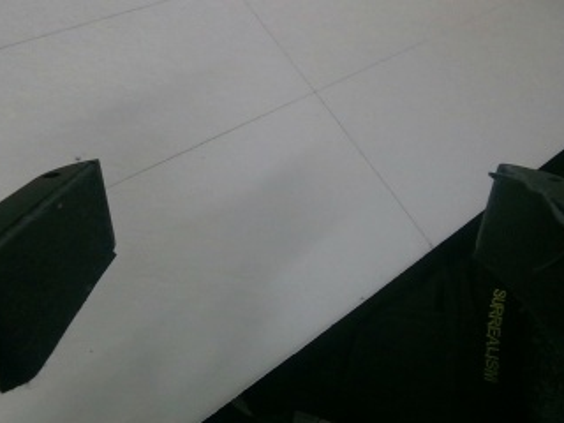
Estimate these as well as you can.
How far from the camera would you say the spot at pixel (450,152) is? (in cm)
That's 22.5 centimeters.

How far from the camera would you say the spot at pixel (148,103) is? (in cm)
That's 19.0 centimeters.

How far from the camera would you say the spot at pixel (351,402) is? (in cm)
That's 17.1 centimeters.

